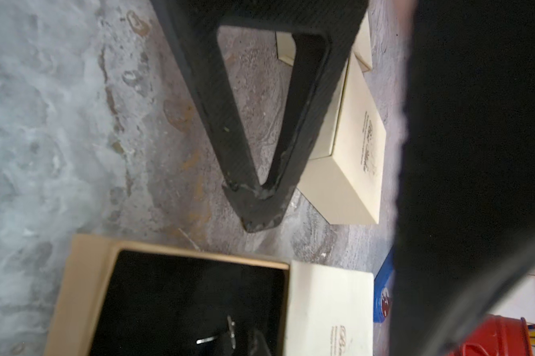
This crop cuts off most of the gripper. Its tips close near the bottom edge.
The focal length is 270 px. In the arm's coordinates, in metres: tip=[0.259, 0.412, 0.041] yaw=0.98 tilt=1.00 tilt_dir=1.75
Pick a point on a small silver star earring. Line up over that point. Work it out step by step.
Small silver star earring: at (230, 330)
Where the gripper would land: (239, 346)
Gap right in the image ~ -0.006 m
Gap up in the image ~ 0.007 m
Image right, in the arm's axes = (cos(yaw), sin(yaw)) = (cos(0.98), sin(0.98)) = (0.557, 0.830)
Image up, in the arm's axes = (-sin(yaw), cos(yaw)) = (-0.830, 0.557)
Move = gap right * image right + gap up * image up = -0.006 * (0.557, 0.830) + 0.007 * (-0.830, 0.557) = (-0.009, -0.001) m
New position = tip + move = (0.259, 0.412) + (-0.009, -0.001) = (0.250, 0.411) m
Length of the move = sqrt((-0.009)**2 + (-0.001)**2) = 0.009 m
Already lined up (within 0.02 m)? 0.009 < 0.02, so yes
